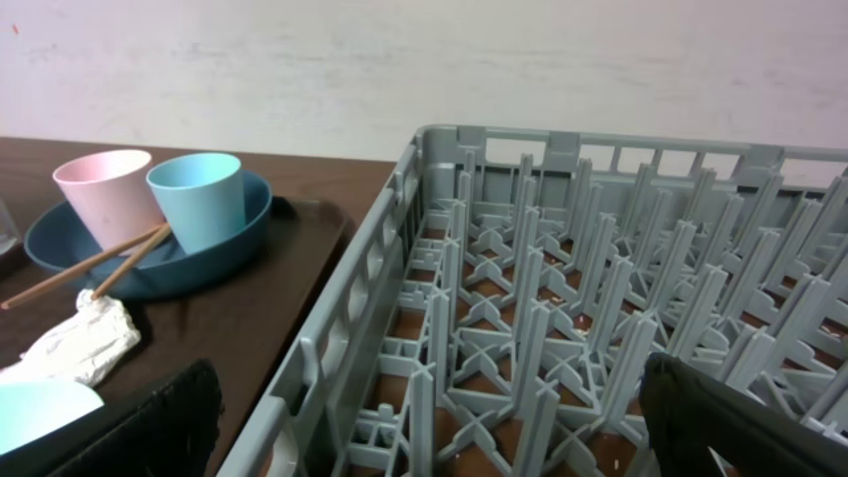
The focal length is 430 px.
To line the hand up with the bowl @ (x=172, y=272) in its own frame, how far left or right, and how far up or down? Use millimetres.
197 left; 94 down
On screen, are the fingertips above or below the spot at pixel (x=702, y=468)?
above
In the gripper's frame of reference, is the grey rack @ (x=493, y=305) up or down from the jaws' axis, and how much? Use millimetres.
116 down
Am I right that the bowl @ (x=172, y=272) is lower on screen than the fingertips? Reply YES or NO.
NO
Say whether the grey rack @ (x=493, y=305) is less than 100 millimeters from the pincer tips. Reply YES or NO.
NO
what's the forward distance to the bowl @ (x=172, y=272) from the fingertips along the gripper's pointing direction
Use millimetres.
222
